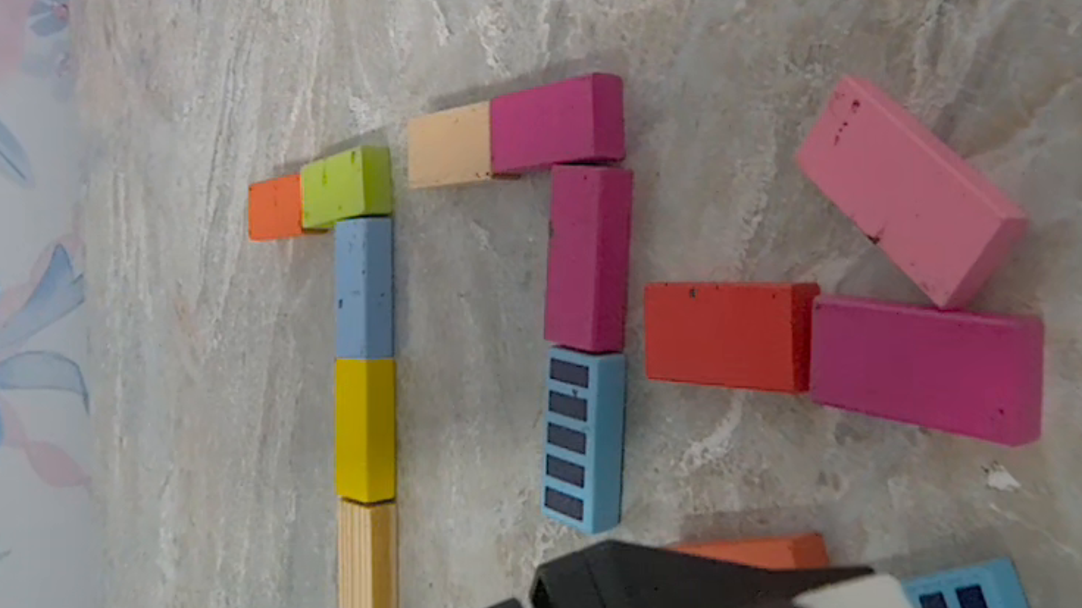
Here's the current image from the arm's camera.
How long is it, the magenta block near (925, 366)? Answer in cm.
6.3

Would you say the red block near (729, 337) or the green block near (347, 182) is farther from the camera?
green block

